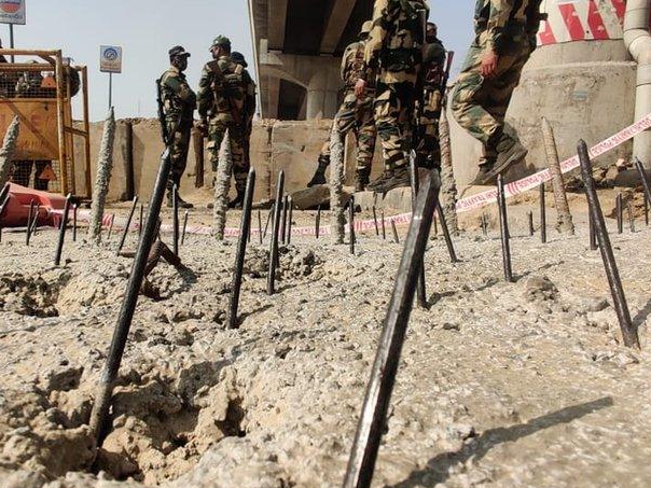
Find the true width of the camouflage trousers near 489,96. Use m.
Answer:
Approximately 0.37 metres
